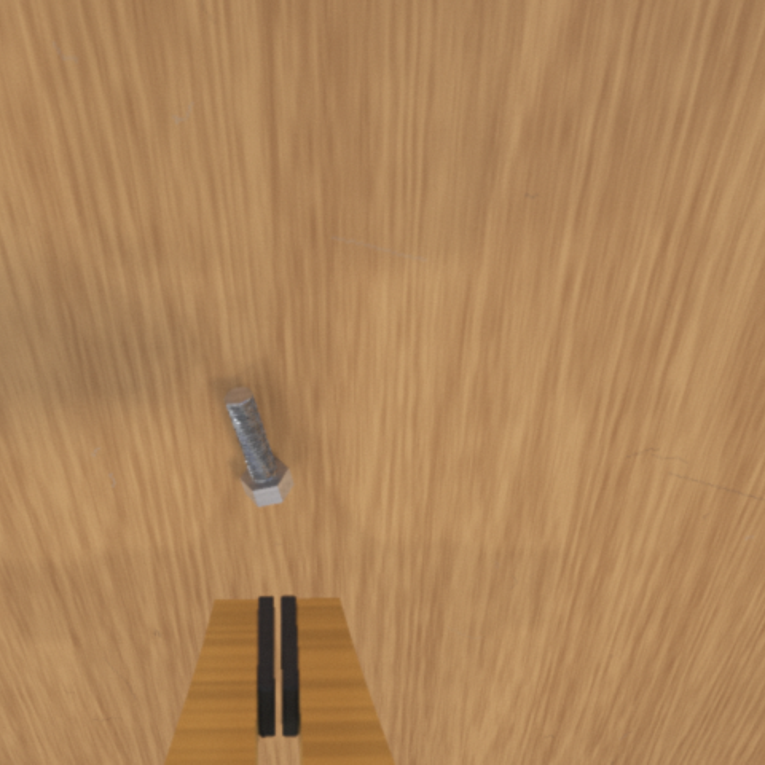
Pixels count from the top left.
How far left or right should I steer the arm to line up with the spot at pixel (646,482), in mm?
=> right: 86
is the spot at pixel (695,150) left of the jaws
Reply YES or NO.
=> NO
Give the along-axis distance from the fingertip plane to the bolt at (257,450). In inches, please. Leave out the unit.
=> 2
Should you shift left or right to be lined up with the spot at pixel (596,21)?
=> right
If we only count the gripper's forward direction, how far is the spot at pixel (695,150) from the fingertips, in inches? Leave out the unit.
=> 2
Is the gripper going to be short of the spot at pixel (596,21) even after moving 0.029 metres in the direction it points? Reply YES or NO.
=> YES
